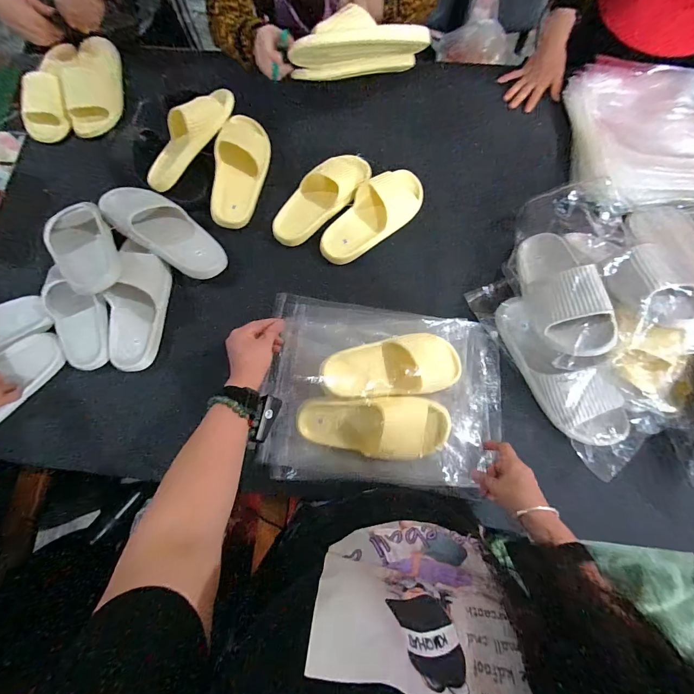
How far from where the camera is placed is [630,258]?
0.490m

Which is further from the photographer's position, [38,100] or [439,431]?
[38,100]

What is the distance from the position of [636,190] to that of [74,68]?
47.70 inches

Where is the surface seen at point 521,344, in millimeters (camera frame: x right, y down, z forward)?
(312, -6, 592)

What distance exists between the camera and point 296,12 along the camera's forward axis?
2.634 ft

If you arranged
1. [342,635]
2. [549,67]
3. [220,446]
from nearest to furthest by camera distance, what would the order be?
[342,635] → [220,446] → [549,67]

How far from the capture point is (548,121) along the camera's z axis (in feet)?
2.394

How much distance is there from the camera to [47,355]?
0.640m

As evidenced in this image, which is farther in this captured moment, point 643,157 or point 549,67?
point 549,67

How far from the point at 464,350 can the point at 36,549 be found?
3.374 feet

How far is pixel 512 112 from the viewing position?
74.8 centimetres

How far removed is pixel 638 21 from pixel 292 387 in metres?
1.029

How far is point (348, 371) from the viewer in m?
0.525

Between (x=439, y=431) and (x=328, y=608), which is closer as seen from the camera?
(x=328, y=608)

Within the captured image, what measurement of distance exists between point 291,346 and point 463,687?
514 millimetres

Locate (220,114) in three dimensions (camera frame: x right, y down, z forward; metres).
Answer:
(-0.253, -0.467, 0.650)

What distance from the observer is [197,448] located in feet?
1.288

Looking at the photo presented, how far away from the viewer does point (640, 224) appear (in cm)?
63.1

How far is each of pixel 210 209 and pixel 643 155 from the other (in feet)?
2.828

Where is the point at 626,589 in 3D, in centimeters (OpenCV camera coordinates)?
(59.1, 51.2, 71.4)

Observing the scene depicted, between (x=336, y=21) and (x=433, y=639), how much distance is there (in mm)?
851

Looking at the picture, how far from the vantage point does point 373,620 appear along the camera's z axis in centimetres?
21.1

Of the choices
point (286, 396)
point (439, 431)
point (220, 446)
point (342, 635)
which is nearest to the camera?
point (342, 635)
